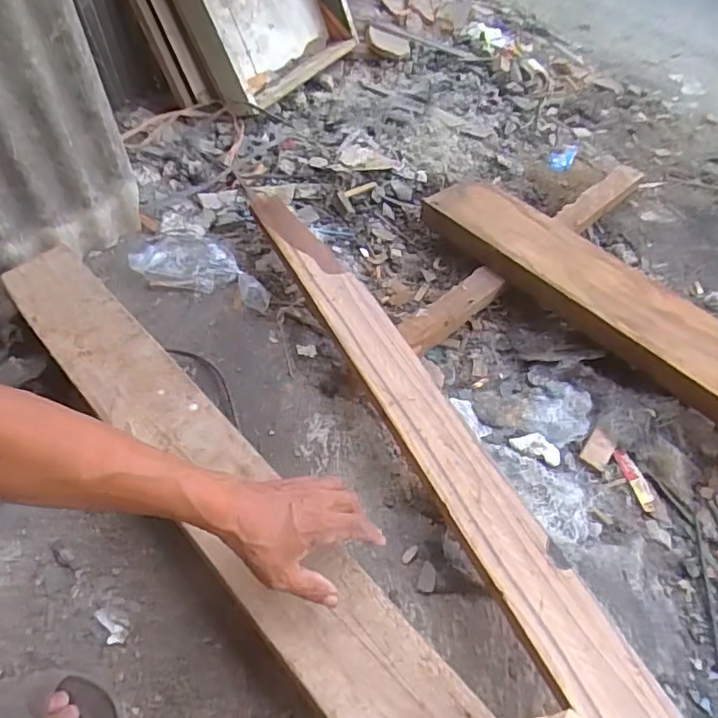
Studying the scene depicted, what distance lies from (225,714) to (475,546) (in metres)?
0.293

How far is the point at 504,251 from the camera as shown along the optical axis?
0.940m

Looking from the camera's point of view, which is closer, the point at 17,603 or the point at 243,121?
the point at 17,603

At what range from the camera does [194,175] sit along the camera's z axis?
109.3 centimetres

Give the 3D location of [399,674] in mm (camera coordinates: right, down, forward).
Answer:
(37, 286, 520)

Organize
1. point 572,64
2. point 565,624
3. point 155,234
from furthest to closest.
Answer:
point 572,64
point 155,234
point 565,624

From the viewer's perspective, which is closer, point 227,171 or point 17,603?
point 17,603

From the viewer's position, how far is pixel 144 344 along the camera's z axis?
74.1cm

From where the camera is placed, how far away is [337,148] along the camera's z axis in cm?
118.2

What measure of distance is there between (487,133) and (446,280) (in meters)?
0.496

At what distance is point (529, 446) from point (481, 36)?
1.271m

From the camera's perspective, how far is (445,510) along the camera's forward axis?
62.0 centimetres

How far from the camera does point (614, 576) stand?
68.1 centimetres

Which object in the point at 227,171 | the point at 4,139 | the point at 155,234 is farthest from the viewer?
the point at 227,171

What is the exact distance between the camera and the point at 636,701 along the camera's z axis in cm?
50.0

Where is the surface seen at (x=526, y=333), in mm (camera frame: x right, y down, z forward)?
(276, -41, 946)

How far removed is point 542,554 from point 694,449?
36.9 centimetres

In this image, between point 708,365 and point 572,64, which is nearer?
point 708,365

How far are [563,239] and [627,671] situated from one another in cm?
68.9

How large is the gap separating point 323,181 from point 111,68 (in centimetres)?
45.7

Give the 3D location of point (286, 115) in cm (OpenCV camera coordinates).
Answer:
(-15.6, -52.2, 123.2)

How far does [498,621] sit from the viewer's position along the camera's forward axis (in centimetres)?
62.0

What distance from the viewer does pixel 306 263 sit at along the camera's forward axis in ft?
2.831
